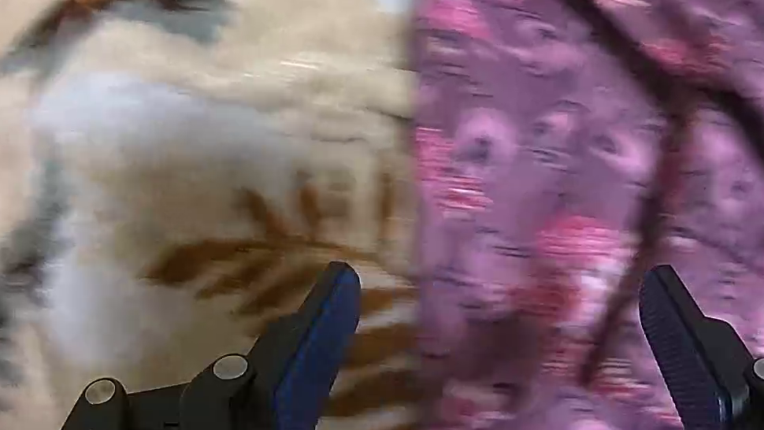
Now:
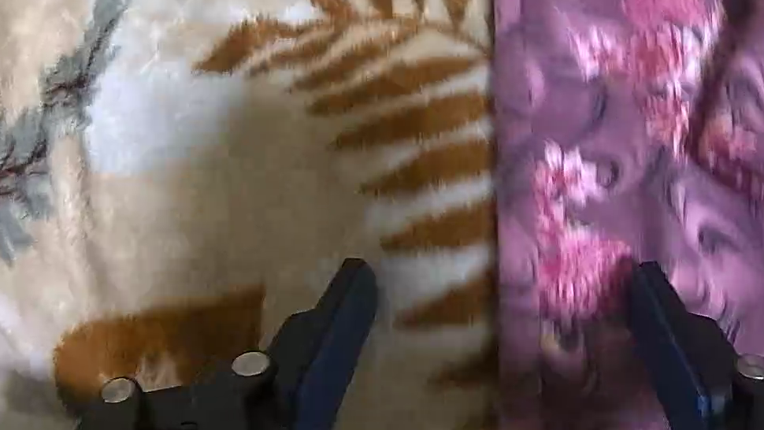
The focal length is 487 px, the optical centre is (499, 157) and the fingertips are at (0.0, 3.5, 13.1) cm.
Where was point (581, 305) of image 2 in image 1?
out of view
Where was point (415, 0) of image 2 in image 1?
[343, 224]
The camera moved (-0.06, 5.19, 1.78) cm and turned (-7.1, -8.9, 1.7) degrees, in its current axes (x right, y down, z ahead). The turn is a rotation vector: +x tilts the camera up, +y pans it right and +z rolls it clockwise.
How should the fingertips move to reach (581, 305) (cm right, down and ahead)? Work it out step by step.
Same point in image 1: out of view, so can't triangulate
Estimated depth: about 10.6 cm
Right of the camera: about 1.9 cm
Down from the camera: about 3.4 cm
Offset = (right, down, depth) - fingertips = (1.9, 3.4, 10.6) - (0.0, 3.5, 13.1) = (1.9, -0.1, -2.5) cm
Is that point where the fingertips would close? yes
